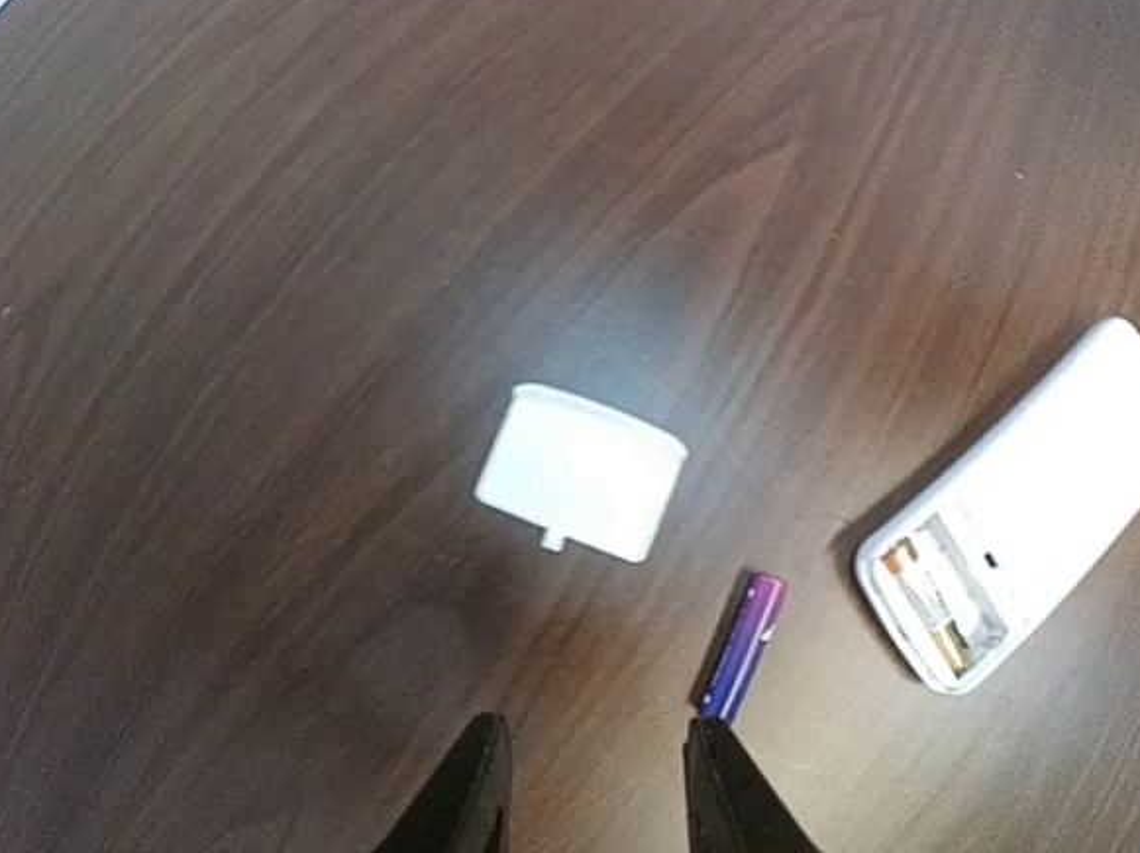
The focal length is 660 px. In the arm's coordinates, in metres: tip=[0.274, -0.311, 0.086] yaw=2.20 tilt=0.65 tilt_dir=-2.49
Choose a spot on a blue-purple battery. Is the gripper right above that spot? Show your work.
Blue-purple battery: at (764, 597)
Where the gripper would land: (603, 663)
Gap right in the image ≈ 0.043 m
Gap up in the image ≈ 0.018 m
Image right, in the arm's axes = (cos(yaw), sin(yaw)) = (cos(2.20), sin(2.20)) = (-0.589, 0.808)
Image up, in the arm's axes = (-sin(yaw), cos(yaw)) = (-0.808, -0.589)
Move = gap right × image right + gap up × image up = 0.043 × (-0.589, 0.808) + 0.018 × (-0.808, -0.589) = (-0.040, 0.024) m
Goal = tip + move = (0.274, -0.311) + (-0.040, 0.024) = (0.234, -0.287) m
Distance to move = √((-0.040)² + 0.024²) = 0.047 m
Lined up (within 0.02 m)? 0.047 ≥ 0.02, so no
